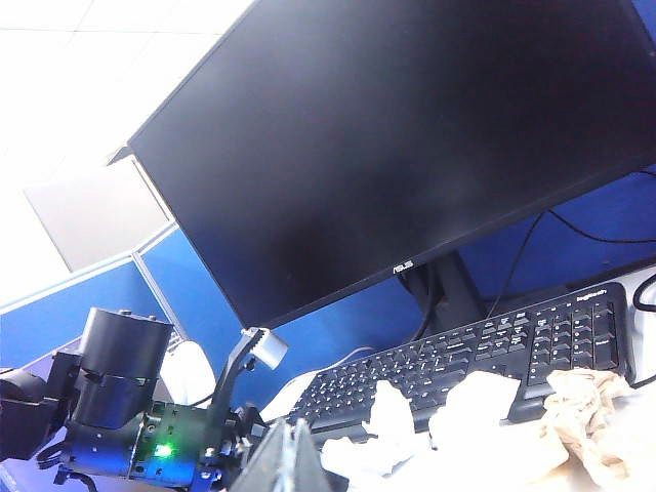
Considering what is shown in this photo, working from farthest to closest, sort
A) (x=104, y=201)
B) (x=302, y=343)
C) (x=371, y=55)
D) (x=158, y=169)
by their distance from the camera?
(x=104, y=201), (x=302, y=343), (x=158, y=169), (x=371, y=55)

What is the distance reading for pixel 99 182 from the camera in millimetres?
2159

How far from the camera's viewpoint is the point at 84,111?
3318mm

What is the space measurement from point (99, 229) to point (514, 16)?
2.040 metres

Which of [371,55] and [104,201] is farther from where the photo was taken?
[104,201]

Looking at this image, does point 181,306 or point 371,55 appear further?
point 181,306

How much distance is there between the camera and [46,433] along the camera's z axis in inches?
12.50

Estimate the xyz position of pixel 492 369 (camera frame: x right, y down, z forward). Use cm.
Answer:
(15.5, 12.2, 45.7)

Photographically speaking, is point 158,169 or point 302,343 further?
point 302,343

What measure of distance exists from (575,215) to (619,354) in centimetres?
22.4

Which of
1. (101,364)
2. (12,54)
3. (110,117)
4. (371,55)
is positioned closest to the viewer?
(101,364)

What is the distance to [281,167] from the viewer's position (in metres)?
0.588

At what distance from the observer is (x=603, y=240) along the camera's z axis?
1.809 feet

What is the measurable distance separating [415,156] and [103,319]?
338 mm

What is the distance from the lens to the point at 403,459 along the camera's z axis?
1.444ft

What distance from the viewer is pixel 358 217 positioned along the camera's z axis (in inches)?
22.07

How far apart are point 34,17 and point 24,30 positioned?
8.5cm

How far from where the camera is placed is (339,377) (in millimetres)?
644

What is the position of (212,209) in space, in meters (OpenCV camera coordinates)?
(-0.174, -0.050, 0.669)

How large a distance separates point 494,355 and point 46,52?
3.069 m

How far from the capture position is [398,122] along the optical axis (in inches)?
19.63

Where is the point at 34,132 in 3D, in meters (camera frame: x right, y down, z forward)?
(-2.052, -0.765, 3.206)

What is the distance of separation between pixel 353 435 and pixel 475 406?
0.537 feet
